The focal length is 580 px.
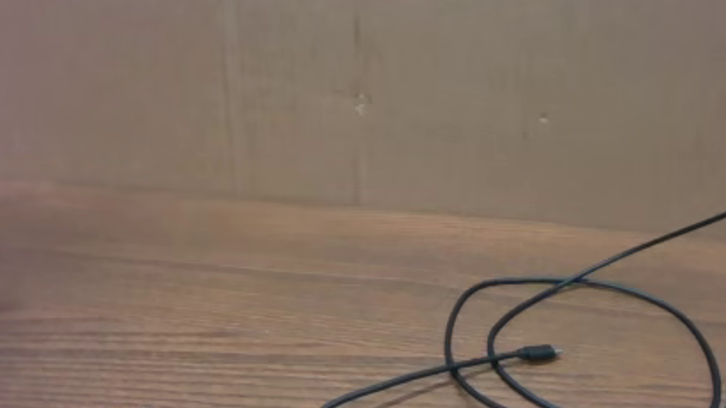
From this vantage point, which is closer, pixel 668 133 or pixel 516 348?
pixel 516 348

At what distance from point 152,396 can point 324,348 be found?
114mm

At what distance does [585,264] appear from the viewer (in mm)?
521

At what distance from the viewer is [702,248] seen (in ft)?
1.786

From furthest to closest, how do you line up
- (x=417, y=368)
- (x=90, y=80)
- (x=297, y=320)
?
1. (x=90, y=80)
2. (x=297, y=320)
3. (x=417, y=368)

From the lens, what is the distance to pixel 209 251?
56.4 centimetres

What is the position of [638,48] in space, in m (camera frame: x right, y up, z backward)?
(0.265, 0.150, -0.529)

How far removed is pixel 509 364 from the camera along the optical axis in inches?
15.36

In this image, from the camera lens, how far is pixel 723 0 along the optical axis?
496mm

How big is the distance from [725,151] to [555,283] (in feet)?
0.770

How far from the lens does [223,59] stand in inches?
25.26

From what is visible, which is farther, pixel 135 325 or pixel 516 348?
pixel 135 325

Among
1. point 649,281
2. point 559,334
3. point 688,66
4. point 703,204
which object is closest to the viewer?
point 559,334

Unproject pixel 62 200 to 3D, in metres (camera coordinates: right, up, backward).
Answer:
(-0.334, 0.002, -0.689)

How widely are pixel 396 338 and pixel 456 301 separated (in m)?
0.071

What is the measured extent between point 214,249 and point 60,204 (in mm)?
225

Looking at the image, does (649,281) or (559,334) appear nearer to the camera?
(559,334)

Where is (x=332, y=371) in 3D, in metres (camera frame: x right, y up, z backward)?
(-0.019, -0.115, -0.391)

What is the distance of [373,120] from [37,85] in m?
0.393

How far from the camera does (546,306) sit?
456 millimetres

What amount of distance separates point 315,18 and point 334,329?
32.8cm

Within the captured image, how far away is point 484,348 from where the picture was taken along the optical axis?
1.335 feet

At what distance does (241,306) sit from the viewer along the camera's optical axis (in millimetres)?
472
